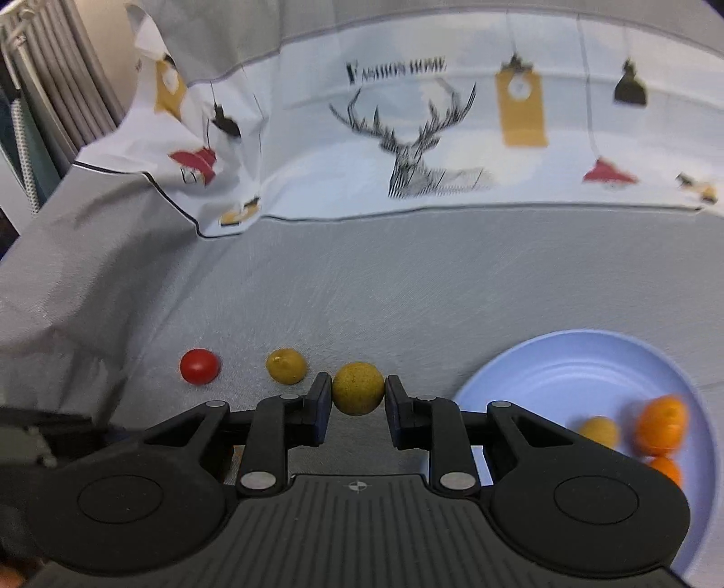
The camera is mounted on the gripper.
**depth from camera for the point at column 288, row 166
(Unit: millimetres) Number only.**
461

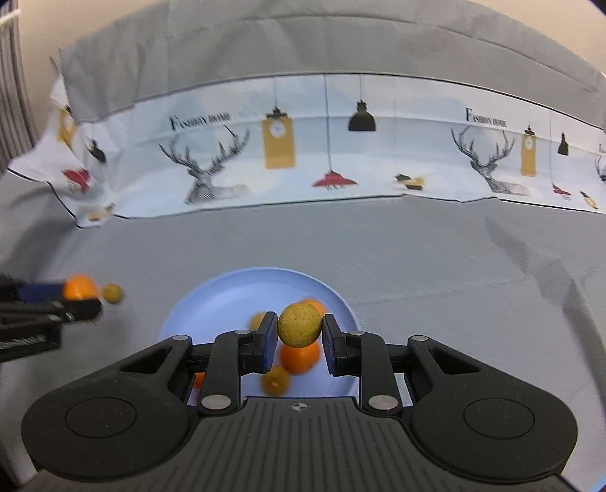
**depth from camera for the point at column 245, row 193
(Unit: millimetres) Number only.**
492

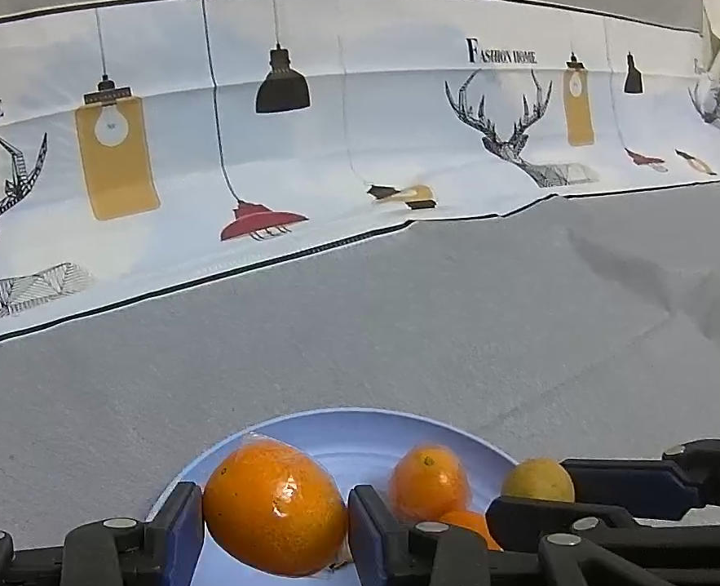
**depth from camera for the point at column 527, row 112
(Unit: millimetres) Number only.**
742

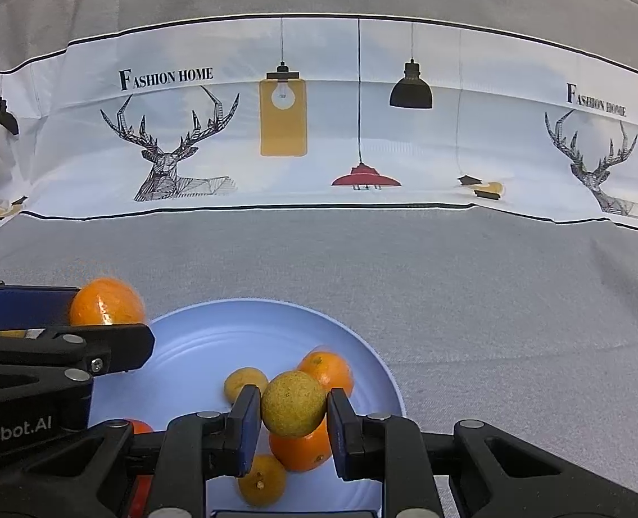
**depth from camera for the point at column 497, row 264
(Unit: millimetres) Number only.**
377

